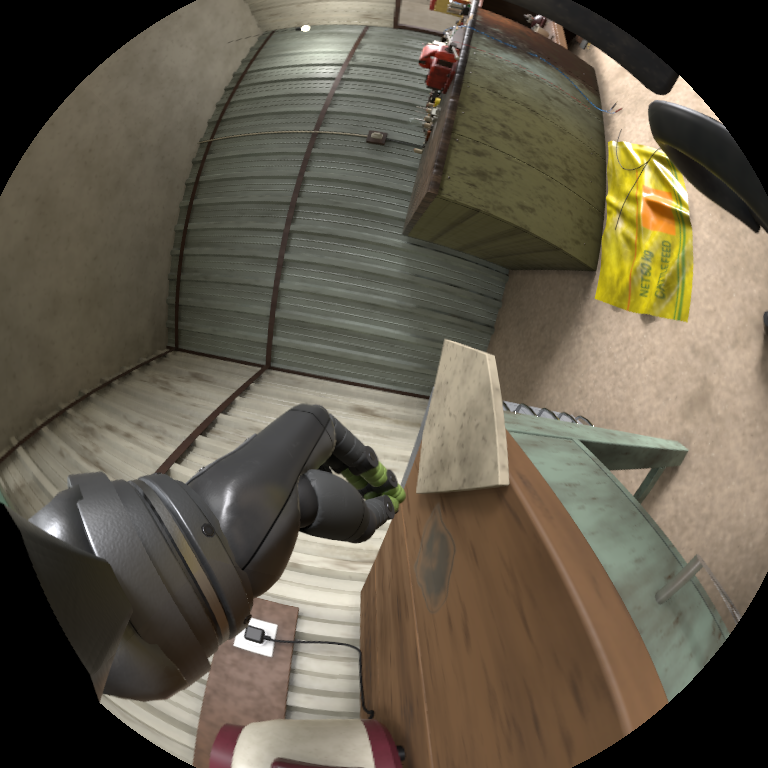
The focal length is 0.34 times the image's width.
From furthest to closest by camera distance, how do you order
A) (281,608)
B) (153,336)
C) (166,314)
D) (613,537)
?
(166,314) → (153,336) → (281,608) → (613,537)

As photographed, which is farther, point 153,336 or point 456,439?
point 153,336

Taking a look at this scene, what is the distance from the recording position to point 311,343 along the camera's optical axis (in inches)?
64.32

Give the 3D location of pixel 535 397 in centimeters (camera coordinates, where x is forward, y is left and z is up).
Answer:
(109.9, -73.3, -6.5)

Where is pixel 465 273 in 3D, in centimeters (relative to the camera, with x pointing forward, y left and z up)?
(149.8, -52.4, 71.1)

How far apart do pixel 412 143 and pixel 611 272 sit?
54.57 inches

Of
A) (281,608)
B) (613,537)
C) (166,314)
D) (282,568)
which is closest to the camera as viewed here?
(282,568)

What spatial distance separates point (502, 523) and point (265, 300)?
1744 mm

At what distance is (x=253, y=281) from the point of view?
1436mm

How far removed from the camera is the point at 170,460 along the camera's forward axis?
0.669 metres

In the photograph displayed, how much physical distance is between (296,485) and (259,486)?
1.7cm

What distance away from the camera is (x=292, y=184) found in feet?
4.014

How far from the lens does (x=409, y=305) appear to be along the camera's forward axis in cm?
155.0

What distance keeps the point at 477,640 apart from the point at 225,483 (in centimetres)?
16.3

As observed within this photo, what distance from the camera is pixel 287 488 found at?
0.078 m

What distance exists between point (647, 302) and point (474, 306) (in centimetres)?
114.7

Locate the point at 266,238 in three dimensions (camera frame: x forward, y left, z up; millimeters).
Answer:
(1355, 756, 936)

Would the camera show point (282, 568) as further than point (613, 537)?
No

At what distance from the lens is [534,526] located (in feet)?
0.311

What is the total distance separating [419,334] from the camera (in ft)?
5.394

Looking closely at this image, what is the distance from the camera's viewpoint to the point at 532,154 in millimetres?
565

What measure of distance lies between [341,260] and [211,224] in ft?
3.292

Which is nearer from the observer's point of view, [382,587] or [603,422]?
[382,587]
